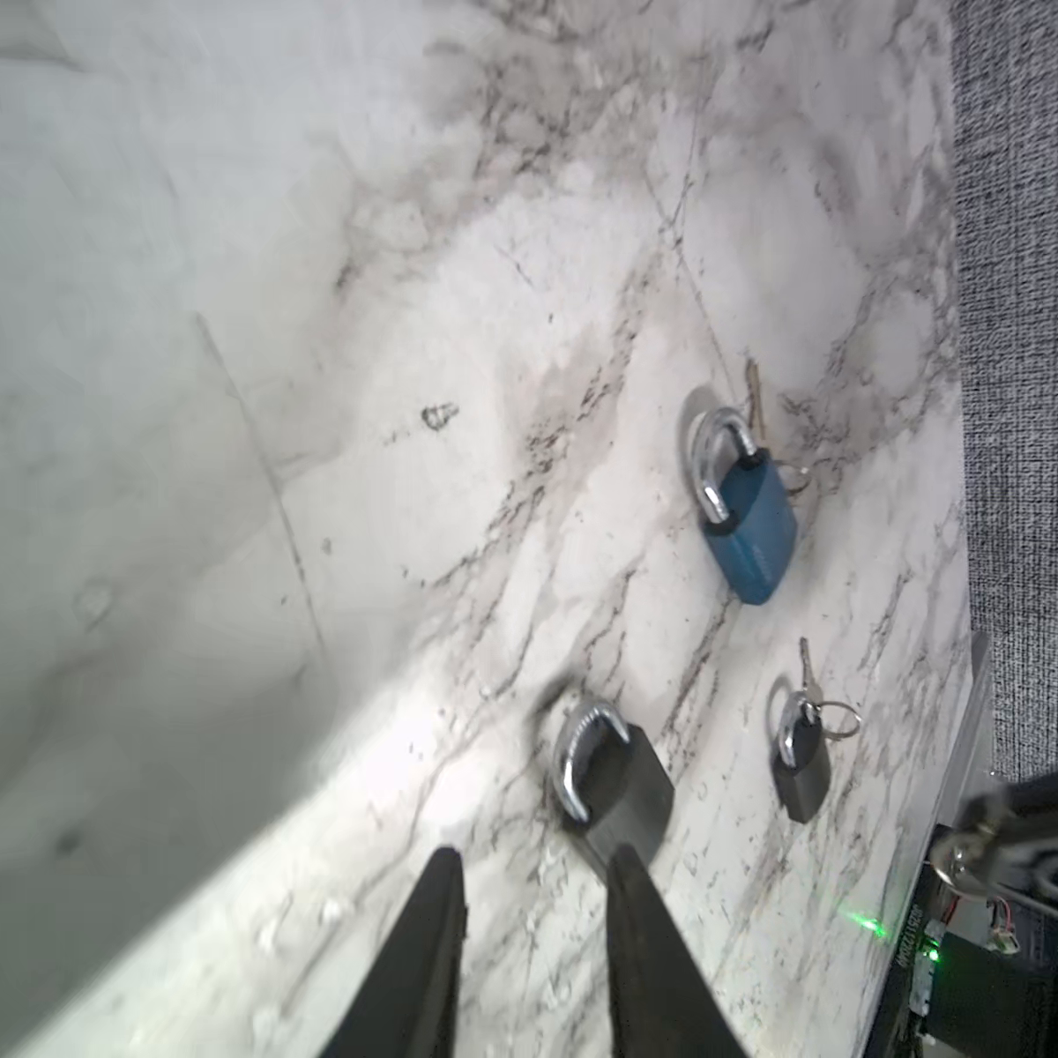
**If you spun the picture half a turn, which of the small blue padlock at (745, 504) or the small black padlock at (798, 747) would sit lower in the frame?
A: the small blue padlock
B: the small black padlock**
A

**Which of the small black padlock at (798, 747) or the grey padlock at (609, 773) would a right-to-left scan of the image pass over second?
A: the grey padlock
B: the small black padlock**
A

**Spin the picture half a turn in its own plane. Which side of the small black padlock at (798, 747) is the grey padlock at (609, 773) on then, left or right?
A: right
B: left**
A

